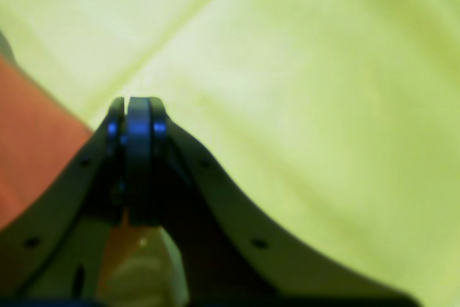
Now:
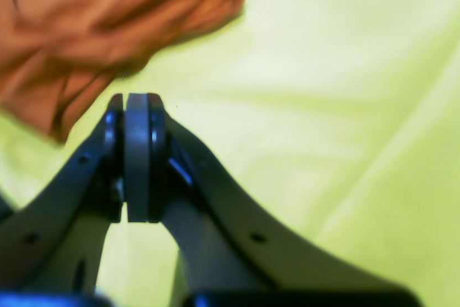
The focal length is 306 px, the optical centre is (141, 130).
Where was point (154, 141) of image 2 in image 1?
moved
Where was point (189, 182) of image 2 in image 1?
on the gripper
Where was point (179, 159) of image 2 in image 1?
on the gripper
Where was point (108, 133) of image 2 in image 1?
on the gripper
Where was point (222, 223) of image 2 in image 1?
on the gripper
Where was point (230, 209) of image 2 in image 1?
on the gripper
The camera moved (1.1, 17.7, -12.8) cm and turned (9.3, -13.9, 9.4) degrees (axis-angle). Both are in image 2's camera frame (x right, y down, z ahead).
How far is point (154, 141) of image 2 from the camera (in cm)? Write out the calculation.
Match in image 1: it moved, so can't triangulate
Depth ≈ 9.0 cm
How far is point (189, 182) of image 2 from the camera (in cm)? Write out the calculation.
Match in image 1: it moves with the camera, so can't triangulate
Depth ≈ 8.0 cm
